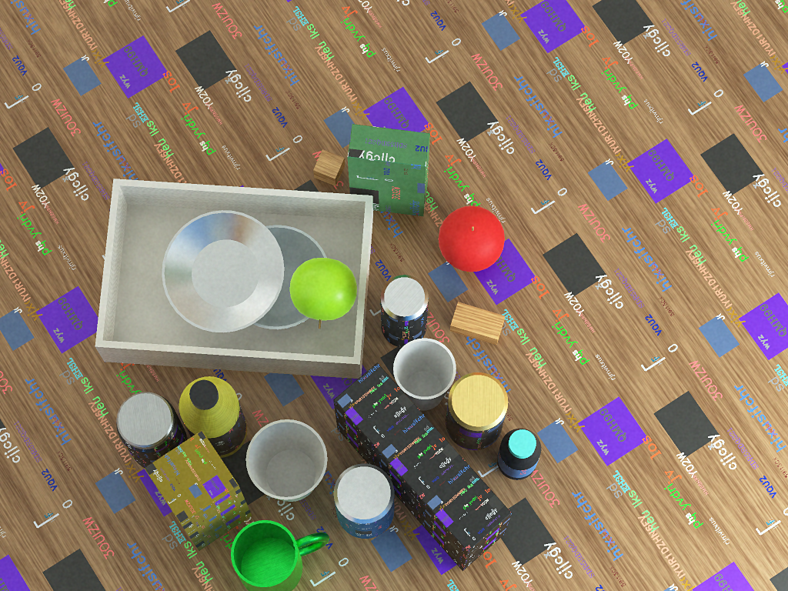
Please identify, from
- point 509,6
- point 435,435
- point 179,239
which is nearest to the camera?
point 435,435

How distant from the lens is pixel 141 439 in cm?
219.3

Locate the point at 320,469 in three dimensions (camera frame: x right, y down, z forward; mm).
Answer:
(-82, 195, 2265)

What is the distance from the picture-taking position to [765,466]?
2.326 m

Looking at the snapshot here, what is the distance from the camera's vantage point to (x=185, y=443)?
2.122m

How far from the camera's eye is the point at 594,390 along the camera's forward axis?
7.706ft

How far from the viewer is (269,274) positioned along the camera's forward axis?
2.315 metres

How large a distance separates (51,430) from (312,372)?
1.013ft

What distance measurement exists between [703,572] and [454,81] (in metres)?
0.655

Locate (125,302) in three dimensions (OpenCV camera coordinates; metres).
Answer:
(-0.315, 0.009, 2.373)

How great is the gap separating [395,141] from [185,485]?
1.462ft

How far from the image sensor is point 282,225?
2.398 m

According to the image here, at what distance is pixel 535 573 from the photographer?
7.526 feet

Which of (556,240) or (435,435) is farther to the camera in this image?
(556,240)

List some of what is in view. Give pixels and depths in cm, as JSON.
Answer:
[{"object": "jar", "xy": [149, 427], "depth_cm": 219.6}, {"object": "cup", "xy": [425, 372], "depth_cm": 235.0}]

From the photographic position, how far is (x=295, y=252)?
2376 millimetres

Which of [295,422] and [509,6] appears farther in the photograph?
[509,6]

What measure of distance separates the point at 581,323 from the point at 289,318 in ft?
1.119
